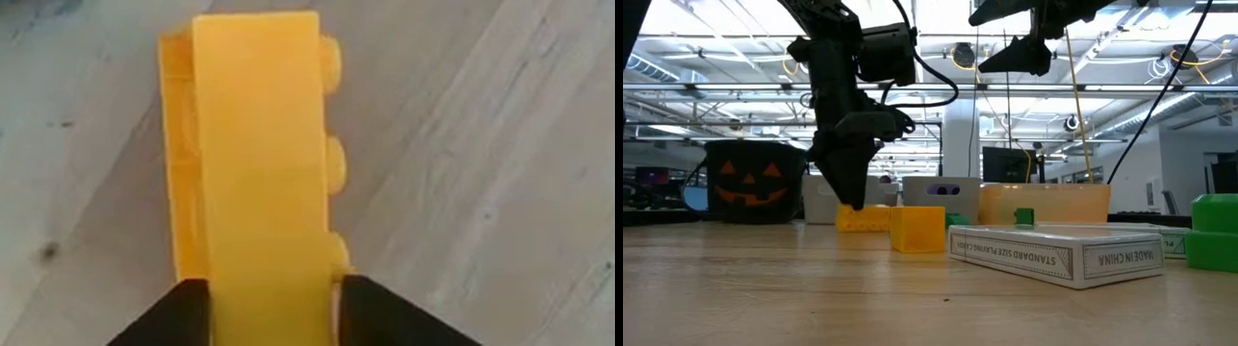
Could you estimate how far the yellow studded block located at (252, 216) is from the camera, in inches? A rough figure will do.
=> 4 inches
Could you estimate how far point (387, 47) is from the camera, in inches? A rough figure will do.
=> 5 inches
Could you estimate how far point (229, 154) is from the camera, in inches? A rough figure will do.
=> 4 inches
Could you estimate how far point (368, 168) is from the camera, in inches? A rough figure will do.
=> 5 inches
